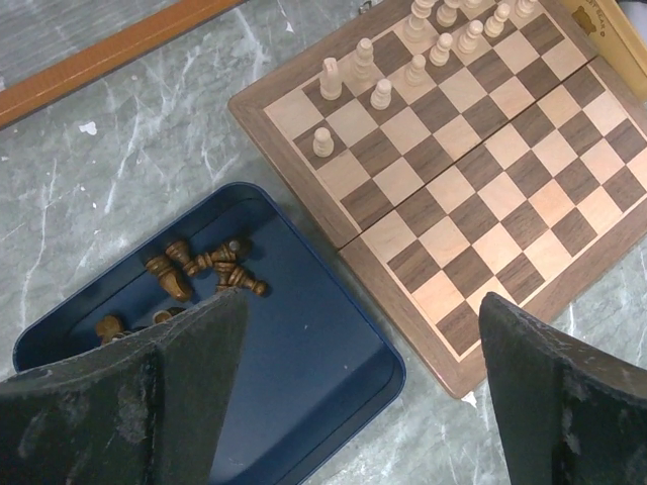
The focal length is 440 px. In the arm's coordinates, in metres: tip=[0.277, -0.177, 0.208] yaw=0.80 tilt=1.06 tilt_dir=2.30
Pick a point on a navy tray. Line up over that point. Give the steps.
Navy tray: at (319, 379)
Going straight down, the gripper lands at: (338, 310)
Gap right in the picture ≈ -0.012 m
Gap up in the picture ≈ -0.052 m
Picture right, in the arm's axes = (cos(yaw), sin(yaw)) = (cos(0.80), sin(0.80)) = (0.697, 0.717)
Picture up, in the arm's axes = (-sin(yaw), cos(yaw)) = (-0.717, 0.697)
Move = gap right × picture right + gap up × picture up = -0.012 × (0.697, 0.717) + (-0.052) × (-0.717, 0.697) = (0.029, -0.045) m
Goal = tip + move = (0.277, -0.177) + (0.029, -0.045) = (0.306, -0.222) m
Distance to move = √(0.029² + (-0.045)²) = 0.054 m
Lined up before the move (within 0.02 m)? 0.054 ≥ 0.02, so no
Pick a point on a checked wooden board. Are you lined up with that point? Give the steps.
Checked wooden board: at (489, 187)
Going straight down, the gripper lands at: (338, 310)
Gap right in the picture ≈ 0.117 m
Gap up in the picture ≈ 0.099 m
Picture right, in the arm's axes = (cos(yaw), sin(yaw)) = (cos(0.80), sin(0.80)) = (0.697, 0.717)
Picture up, in the arm's axes = (-sin(yaw), cos(yaw)) = (-0.717, 0.697)
Move = gap right × picture right + gap up × picture up = 0.117 × (0.697, 0.717) + 0.099 × (-0.717, 0.697) = (0.011, 0.153) m
Goal = tip + move = (0.277, -0.177) + (0.011, 0.153) = (0.288, -0.024) m
Distance to move = √(0.011² + 0.153²) = 0.153 m
Lined up (within 0.02 m)? 0.153 ≥ 0.02, so no
